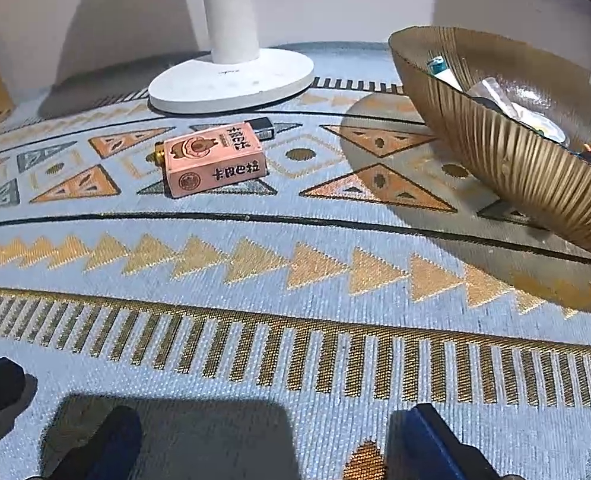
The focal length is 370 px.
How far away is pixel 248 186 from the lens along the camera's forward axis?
0.681 feet

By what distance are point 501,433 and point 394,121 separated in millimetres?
228

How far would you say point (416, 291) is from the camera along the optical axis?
0.494 ft

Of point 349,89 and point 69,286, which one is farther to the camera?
point 349,89

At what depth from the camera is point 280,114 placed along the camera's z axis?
27.7cm

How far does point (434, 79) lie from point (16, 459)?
24.0 centimetres

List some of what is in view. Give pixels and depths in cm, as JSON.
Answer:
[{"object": "gold ribbed bowl", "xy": [557, 180], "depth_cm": 11.7}, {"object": "pink card box", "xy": [214, 159], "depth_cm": 19.4}]

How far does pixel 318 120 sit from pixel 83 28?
1.236 ft

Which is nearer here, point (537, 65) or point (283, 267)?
point (283, 267)

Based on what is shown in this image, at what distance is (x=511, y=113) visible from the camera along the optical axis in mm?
231

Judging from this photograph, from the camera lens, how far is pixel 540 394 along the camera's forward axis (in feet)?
0.37

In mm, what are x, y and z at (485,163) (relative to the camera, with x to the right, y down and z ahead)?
(87, -39, 152)

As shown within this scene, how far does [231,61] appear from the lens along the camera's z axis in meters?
0.34

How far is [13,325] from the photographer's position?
142 mm

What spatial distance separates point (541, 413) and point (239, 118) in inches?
10.59

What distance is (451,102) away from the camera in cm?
14.3

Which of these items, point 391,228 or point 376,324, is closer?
point 376,324

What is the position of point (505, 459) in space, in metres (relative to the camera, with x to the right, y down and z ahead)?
(0.076, 0.072, 0.096)
